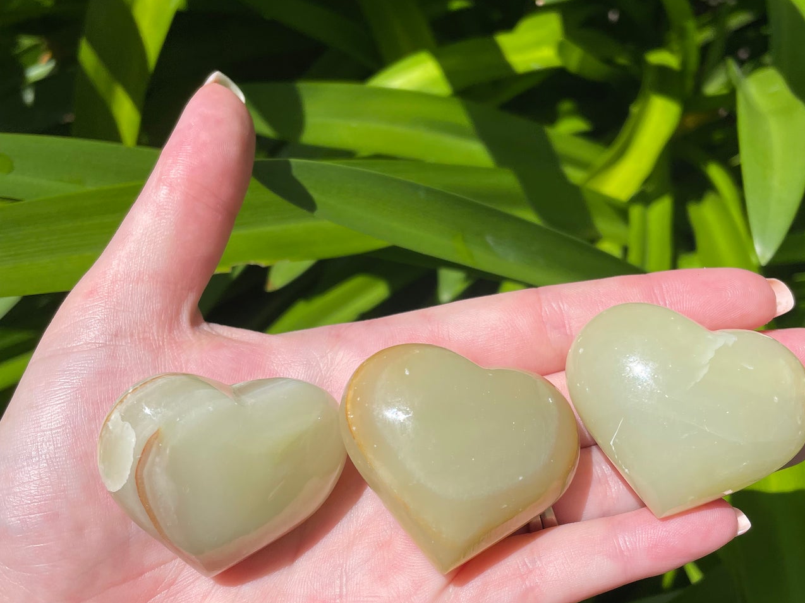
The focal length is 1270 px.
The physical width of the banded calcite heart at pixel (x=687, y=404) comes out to 2 inches.
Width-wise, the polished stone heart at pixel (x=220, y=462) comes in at 2 inches.
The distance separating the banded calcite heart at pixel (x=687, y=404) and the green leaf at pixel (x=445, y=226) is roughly 3 inches.
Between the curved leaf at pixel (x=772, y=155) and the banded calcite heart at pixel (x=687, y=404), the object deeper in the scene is the curved leaf.
